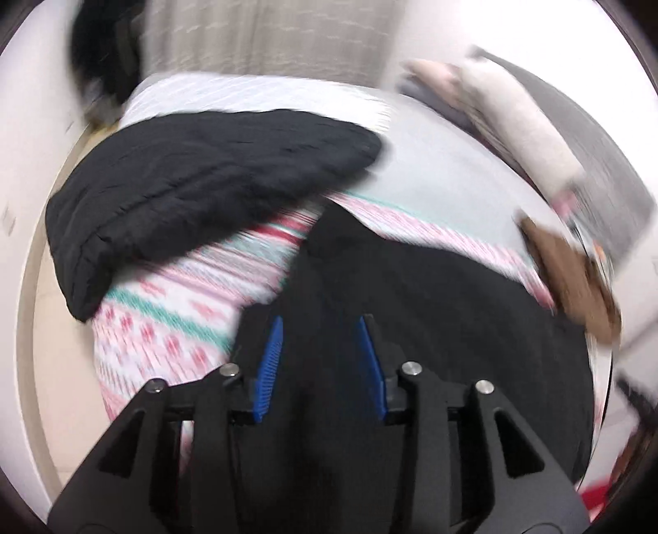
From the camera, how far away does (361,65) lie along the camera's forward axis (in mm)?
1803

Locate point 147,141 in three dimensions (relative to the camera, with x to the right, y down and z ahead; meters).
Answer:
(-0.231, -0.155, 0.253)

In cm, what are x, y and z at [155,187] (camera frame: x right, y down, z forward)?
(-16.7, -7.1, 21.0)

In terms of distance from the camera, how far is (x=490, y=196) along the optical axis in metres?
0.61

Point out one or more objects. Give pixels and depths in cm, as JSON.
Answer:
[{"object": "black garment", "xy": [206, 181], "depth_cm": 24.4}]

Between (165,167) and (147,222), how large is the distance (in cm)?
7.7

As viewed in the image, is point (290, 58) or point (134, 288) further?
point (290, 58)

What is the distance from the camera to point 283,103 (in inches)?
25.60

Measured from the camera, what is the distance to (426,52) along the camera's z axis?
1.50 m

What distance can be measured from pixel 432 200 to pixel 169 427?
54.0cm

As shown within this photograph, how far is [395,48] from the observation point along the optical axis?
1.70m

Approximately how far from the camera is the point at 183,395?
65mm

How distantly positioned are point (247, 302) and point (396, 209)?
30.0 centimetres

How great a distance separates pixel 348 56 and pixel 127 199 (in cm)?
231.0

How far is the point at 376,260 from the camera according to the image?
0.891 feet

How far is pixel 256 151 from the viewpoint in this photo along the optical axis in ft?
0.96

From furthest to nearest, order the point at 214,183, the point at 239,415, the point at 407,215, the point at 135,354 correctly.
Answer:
the point at 407,215 → the point at 214,183 → the point at 135,354 → the point at 239,415

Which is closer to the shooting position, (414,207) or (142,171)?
(142,171)
